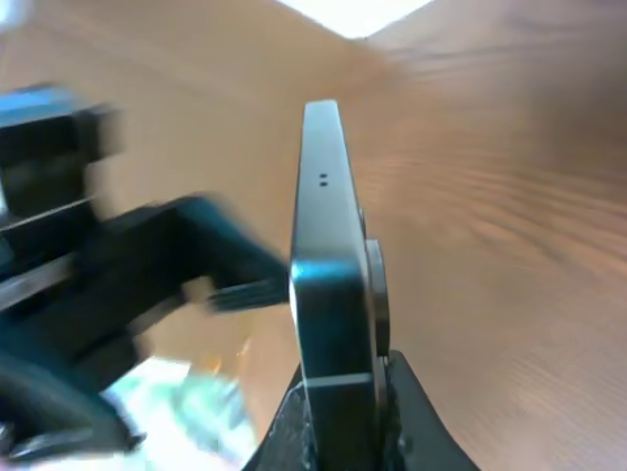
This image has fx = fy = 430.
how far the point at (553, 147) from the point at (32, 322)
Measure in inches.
Straight line: 14.8 inches.

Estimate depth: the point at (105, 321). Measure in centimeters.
Roughly 20.2 centimeters.

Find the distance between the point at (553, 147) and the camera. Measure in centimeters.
Around 34.4 centimeters.

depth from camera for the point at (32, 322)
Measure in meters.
About 0.185 meters.

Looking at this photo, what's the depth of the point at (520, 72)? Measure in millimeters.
Roughly 406 millimeters from the viewpoint.

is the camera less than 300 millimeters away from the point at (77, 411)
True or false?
true

